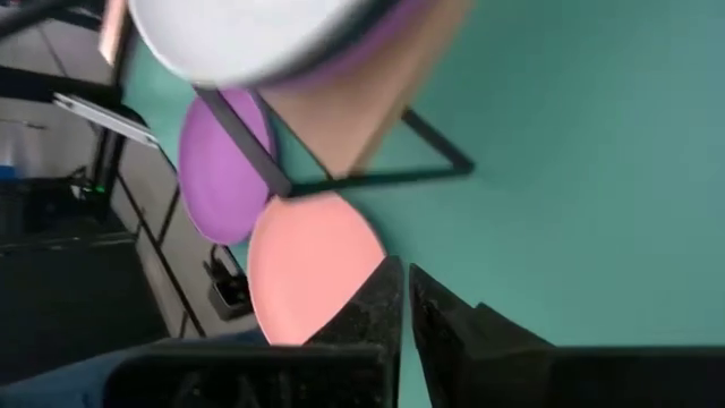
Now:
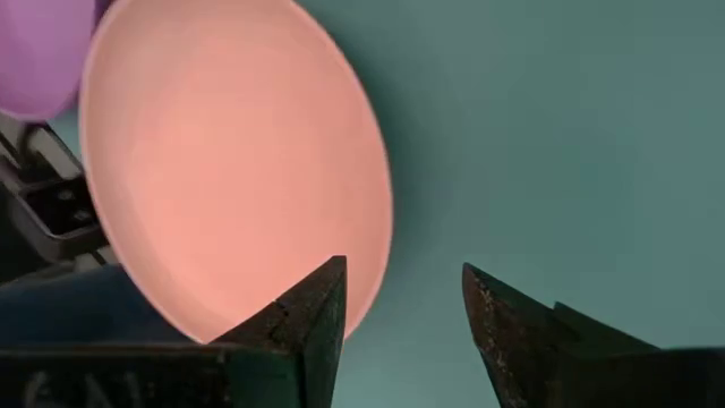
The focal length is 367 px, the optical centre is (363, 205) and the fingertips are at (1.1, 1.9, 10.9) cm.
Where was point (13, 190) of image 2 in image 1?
[210, 281]
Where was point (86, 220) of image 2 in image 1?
[243, 299]
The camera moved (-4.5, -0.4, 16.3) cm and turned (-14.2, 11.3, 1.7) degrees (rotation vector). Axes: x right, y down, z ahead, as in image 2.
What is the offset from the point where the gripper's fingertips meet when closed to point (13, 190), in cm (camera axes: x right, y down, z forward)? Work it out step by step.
In image 1: (210, 281)
Lens distortion: small
Without the rotation = (210, 281) rotated by (14.2, -11.3, -1.7) degrees = (122, 198)
Parallax in x = 122 - 13 = 109 px
Pixels from centre = 122 - 363 = -241 px
Depth = (focal length * move right - pixels from centre * move ahead) / parallax = (367 * (-4.5) - (-241) * 16.3) / 109 = (-1651.5 - (-3928.3)) / 109 = 2276.8 / 109 = 20.9 cm
Right of the camera ~ -20.2 cm
Down from the camera ~ -0.9 cm
Offset = (right, down, depth) - fingertips = (-20.2, -0.9, 20.9) - (1.1, 1.9, 10.9) = (-21.3, -2.8, 10.0) cm
Is that point where the fingertips would close? no
